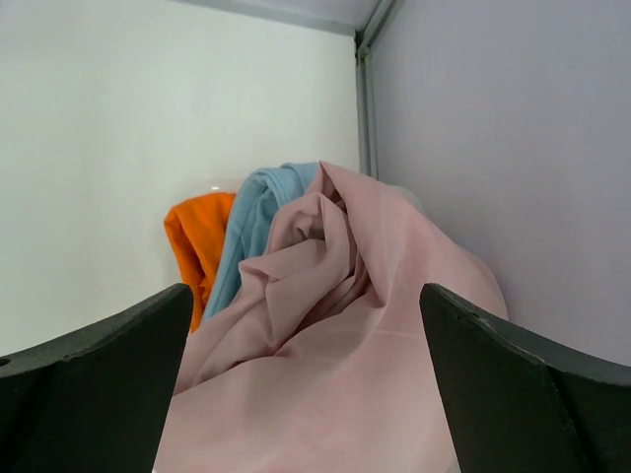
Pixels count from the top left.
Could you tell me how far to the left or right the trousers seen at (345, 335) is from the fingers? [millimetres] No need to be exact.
The side offset from the fingertips to the trousers seen at (345, 335) works out to 19 mm to the right.

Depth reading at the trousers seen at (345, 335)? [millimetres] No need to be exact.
The range from the camera to the trousers seen at (345, 335) is 195 mm.

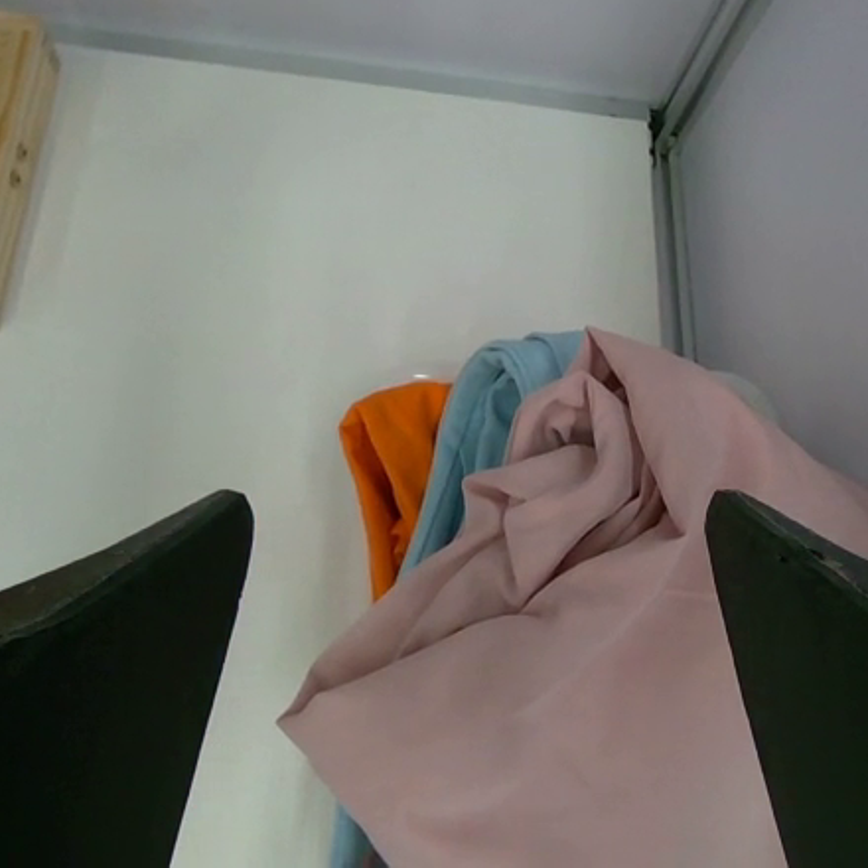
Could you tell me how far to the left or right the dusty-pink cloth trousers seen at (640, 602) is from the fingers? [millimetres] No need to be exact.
The side offset from the fingertips to the dusty-pink cloth trousers seen at (640, 602) works out to 52 mm to the right.

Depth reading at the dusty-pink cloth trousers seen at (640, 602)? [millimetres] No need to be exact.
The range from the camera to the dusty-pink cloth trousers seen at (640, 602) is 260 mm.

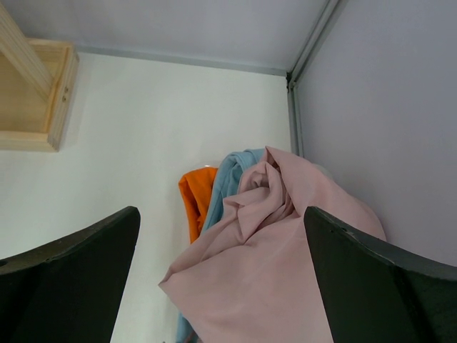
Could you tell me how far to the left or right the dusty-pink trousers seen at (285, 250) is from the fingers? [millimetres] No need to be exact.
The side offset from the fingertips to the dusty-pink trousers seen at (285, 250) works out to 61 mm to the right.

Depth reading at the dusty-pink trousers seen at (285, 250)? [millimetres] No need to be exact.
The range from the camera to the dusty-pink trousers seen at (285, 250) is 278 mm.

